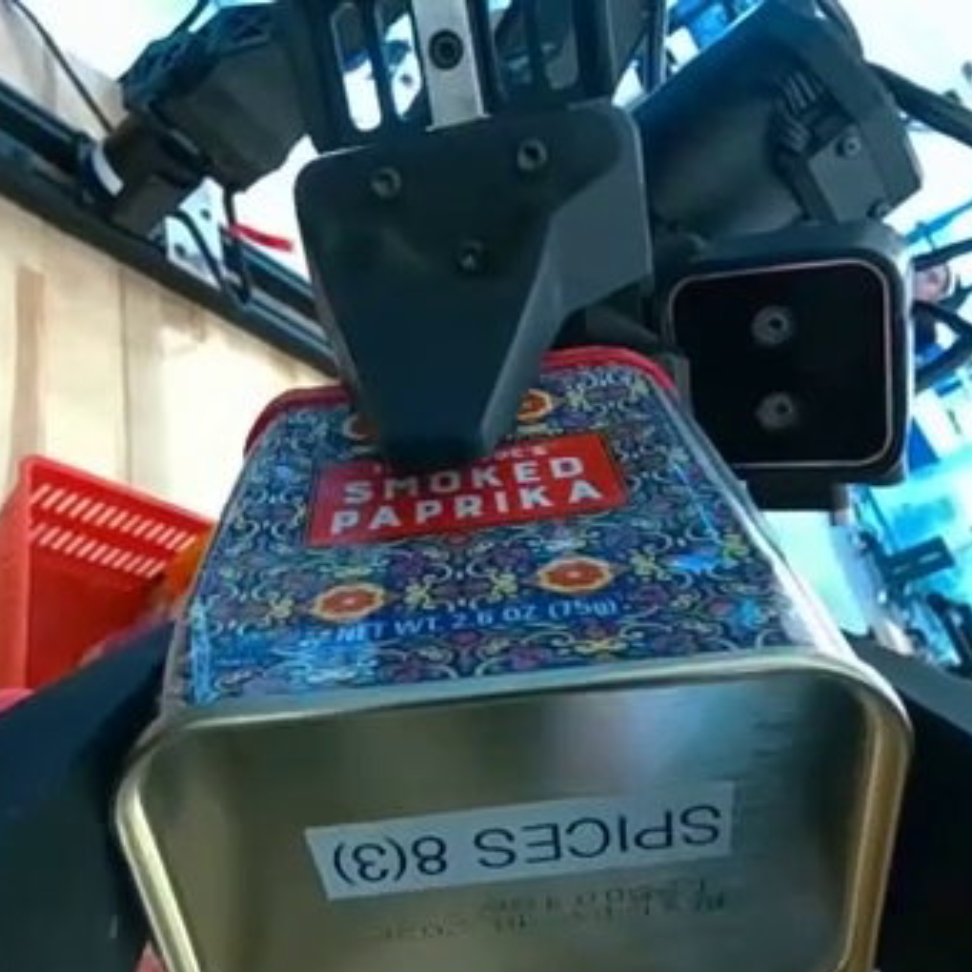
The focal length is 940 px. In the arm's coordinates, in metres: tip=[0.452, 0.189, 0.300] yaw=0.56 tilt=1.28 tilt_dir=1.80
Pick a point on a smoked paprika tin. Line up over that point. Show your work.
Smoked paprika tin: at (513, 787)
Where the gripper would land: (512, 667)
Offset right in the picture ~ -0.017 m
Offset up in the picture ~ -0.026 m
Picture right, in the arm's axes = (cos(yaw), sin(yaw)) = (cos(0.56), sin(0.56)) = (0.847, 0.531)
Picture up, in the arm's axes = (-sin(yaw), cos(yaw)) = (-0.531, 0.847)
Move = offset right * picture right + offset up * picture up = -0.017 * (0.847, 0.531) + (-0.026) * (-0.531, 0.847) = (-0.001, -0.031) m
New position = tip + move = (0.452, 0.189) + (-0.001, -0.031) = (0.451, 0.158) m
Length of the move = sqrt((-0.001)**2 + (-0.031)**2) = 0.031 m
Lined up before the move (within 0.02 m)? 0.031 >= 0.02, so no
